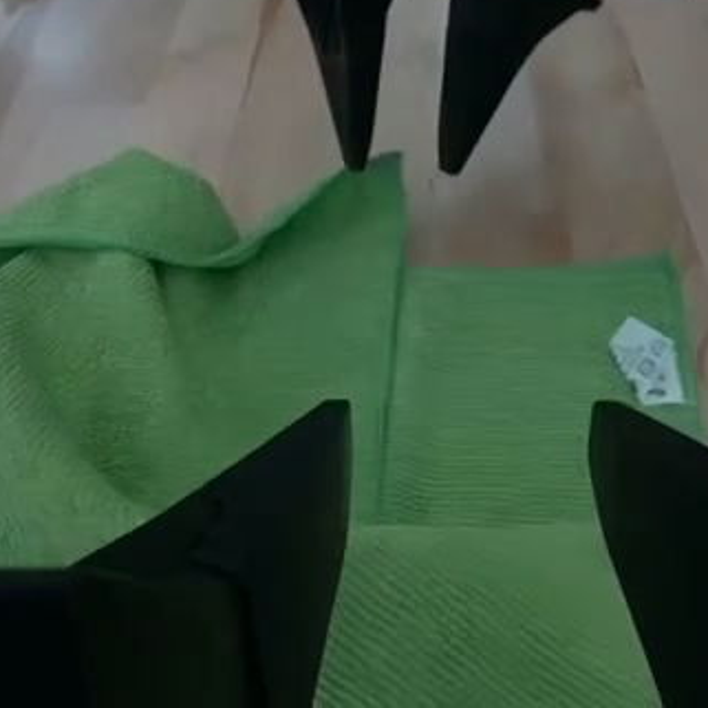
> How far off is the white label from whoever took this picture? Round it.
23cm
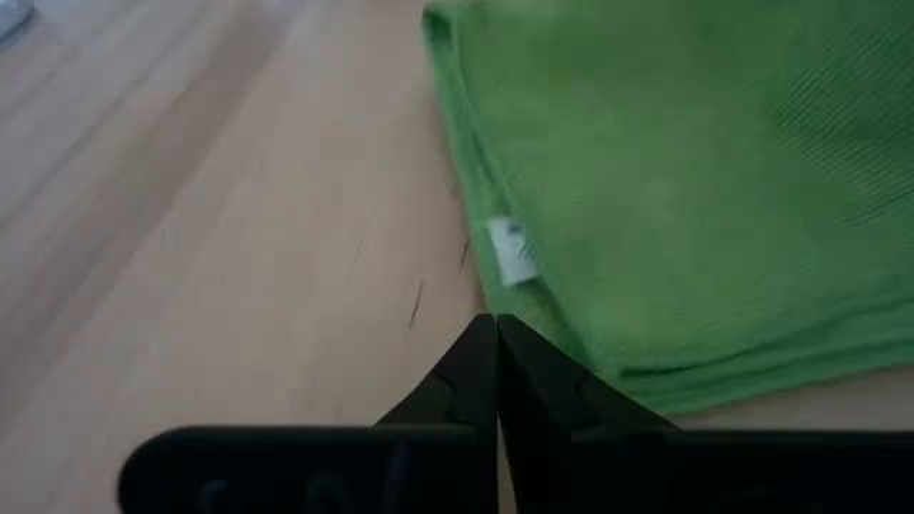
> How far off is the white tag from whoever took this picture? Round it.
13cm
